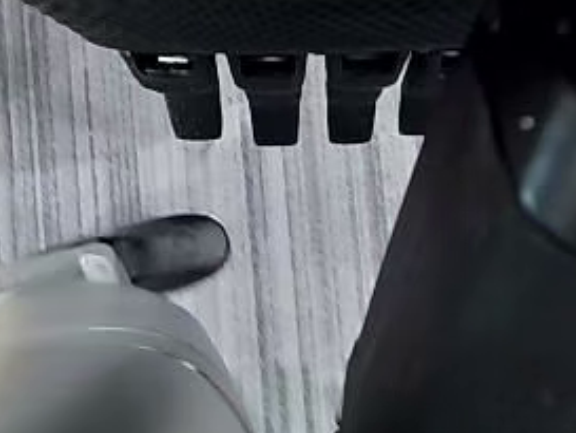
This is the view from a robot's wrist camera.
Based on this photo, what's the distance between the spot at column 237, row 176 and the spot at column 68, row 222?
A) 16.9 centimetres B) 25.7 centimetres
A)
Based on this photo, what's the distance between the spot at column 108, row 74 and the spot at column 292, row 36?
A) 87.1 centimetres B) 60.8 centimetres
B)
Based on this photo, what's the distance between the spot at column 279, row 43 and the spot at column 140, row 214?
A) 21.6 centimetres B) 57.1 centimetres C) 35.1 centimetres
B)
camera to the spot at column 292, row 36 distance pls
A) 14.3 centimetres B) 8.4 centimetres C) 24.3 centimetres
B)
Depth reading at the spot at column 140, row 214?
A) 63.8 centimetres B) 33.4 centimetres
A)
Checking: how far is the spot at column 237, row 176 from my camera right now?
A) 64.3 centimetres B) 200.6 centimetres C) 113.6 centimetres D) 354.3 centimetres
A)
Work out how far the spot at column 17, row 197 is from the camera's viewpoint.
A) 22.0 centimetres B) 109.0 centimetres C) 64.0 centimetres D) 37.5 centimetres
C)
